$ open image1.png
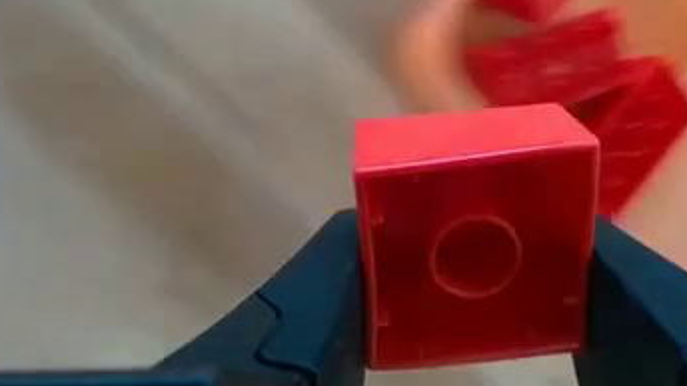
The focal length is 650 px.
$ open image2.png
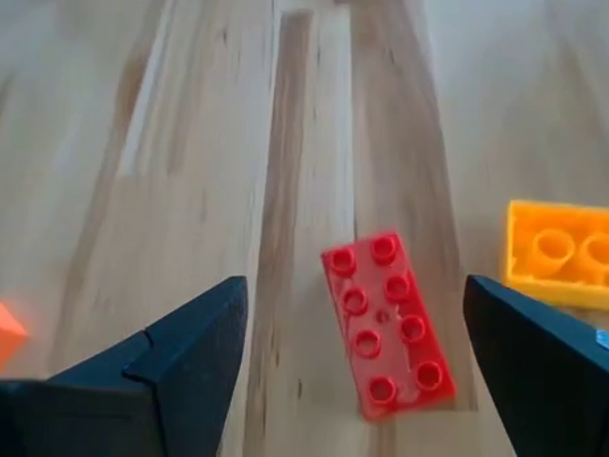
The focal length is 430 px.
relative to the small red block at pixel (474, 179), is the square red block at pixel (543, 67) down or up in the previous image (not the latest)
Up
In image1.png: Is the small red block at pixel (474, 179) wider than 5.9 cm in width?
No
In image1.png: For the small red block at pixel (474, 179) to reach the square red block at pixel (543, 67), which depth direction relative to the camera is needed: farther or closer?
Farther
